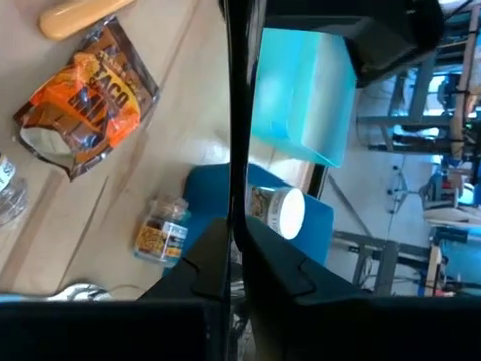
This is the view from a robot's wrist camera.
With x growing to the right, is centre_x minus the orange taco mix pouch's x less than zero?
no

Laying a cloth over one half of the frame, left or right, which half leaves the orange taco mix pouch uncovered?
right

